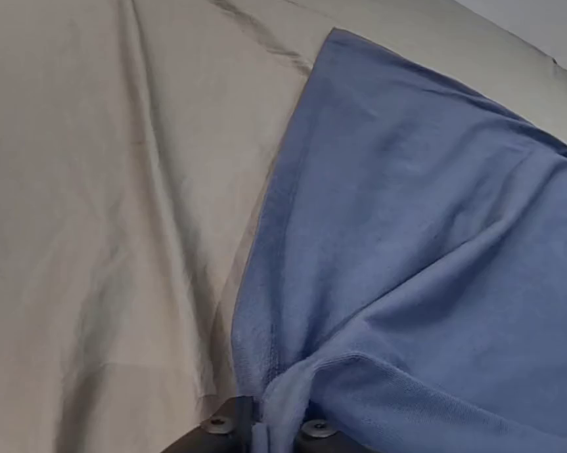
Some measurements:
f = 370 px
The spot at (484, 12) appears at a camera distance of 43.4 inches.
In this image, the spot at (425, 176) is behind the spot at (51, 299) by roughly 4.8 inches.
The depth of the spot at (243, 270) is 7.7 inches.
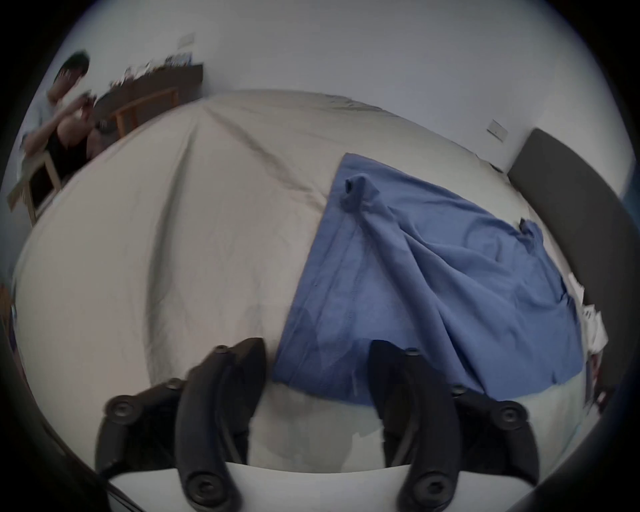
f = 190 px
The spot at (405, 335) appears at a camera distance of 5.5 inches.
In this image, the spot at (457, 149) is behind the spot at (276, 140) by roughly 16.2 inches.
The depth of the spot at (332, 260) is 6.0 inches.
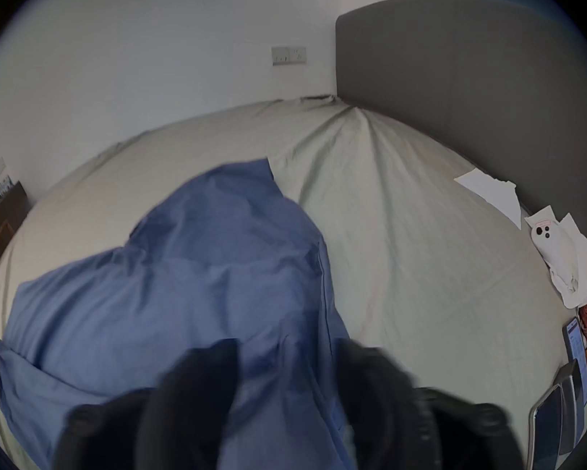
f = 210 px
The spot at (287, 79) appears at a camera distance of 34.8 inches.
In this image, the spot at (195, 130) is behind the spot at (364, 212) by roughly 14.9 inches.
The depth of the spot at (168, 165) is 16.1 inches.
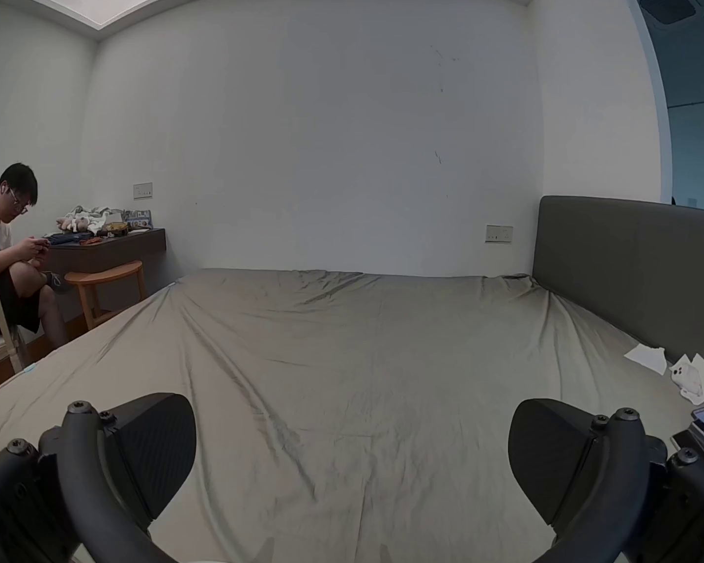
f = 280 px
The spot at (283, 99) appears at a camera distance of 50.0 inches.
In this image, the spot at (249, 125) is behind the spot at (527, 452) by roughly 48.9 inches.
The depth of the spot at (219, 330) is 33.1 inches.
